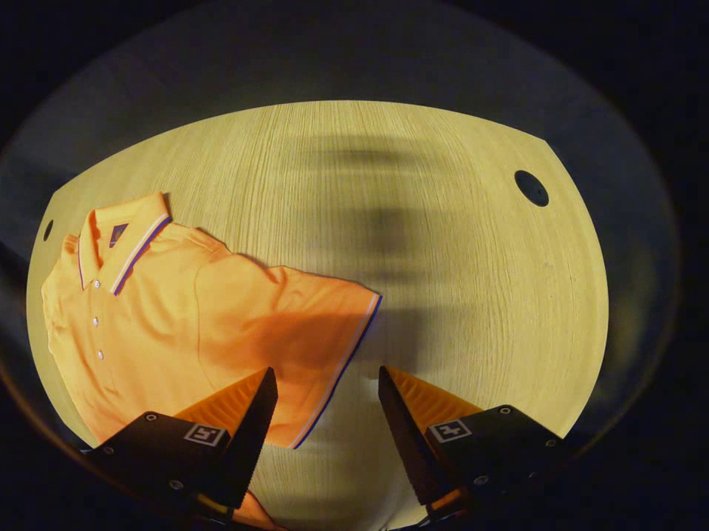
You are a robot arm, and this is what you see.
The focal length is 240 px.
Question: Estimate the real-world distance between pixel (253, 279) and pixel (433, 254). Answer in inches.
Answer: 5.4 inches

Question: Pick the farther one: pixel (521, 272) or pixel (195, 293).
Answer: pixel (521, 272)

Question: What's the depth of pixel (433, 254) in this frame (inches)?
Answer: 6.9 inches

